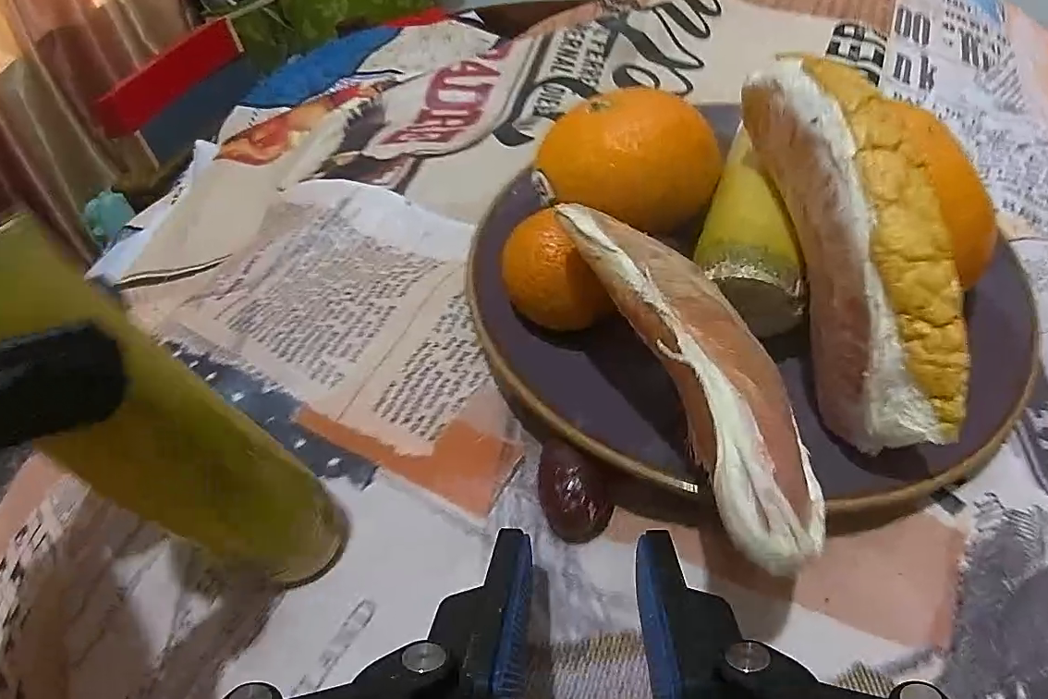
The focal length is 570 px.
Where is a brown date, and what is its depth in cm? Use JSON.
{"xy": [575, 488], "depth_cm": 13.6}
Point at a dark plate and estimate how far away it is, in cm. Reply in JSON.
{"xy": [1005, 316], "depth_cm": 14.6}
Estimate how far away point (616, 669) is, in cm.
11.8
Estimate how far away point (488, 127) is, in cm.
26.5
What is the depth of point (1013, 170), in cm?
21.5
